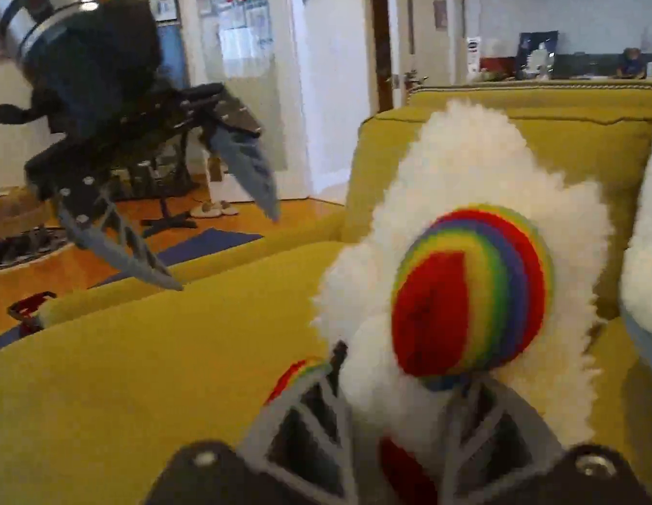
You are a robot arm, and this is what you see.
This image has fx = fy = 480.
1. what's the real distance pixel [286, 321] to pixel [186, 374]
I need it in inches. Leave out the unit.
5.4
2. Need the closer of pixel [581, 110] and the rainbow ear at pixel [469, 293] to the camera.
rainbow ear at pixel [469, 293]
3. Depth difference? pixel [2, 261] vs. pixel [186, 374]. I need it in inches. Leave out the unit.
102.0
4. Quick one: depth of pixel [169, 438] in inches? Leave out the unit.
16.5
